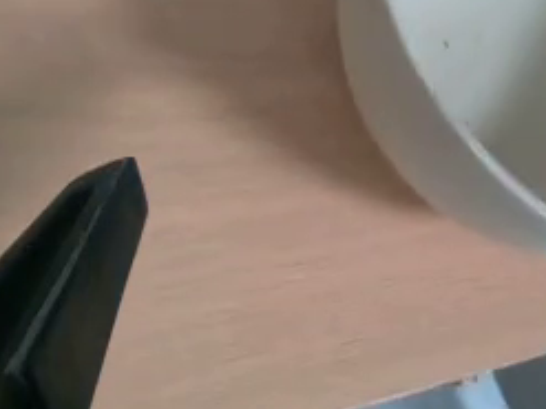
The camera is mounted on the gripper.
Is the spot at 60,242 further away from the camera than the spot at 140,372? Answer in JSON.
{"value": false}
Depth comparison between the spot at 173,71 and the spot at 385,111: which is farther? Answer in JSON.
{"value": "spot at 173,71"}
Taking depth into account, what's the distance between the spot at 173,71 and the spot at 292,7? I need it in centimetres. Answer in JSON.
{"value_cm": 5.0}
